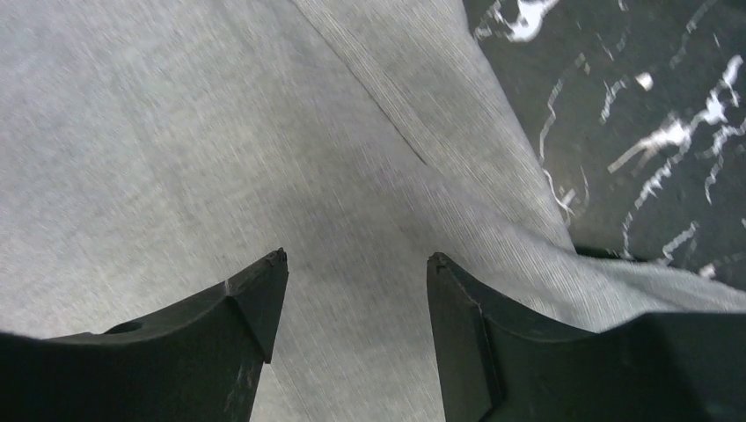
Distance from the end of the fingers to the cloth at pixel [231, 129], please. Tell me briefly. Answer: 89 millimeters.
